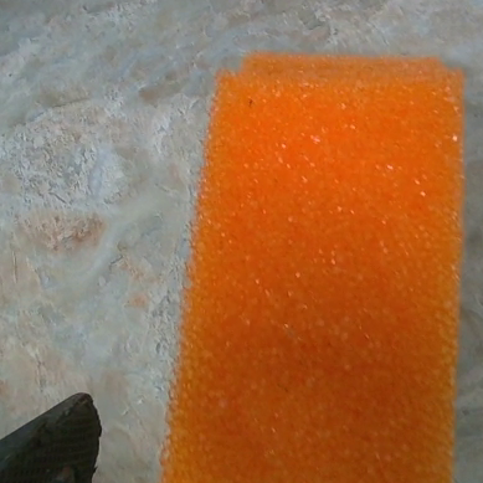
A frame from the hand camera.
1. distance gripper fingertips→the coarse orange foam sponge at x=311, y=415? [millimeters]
16
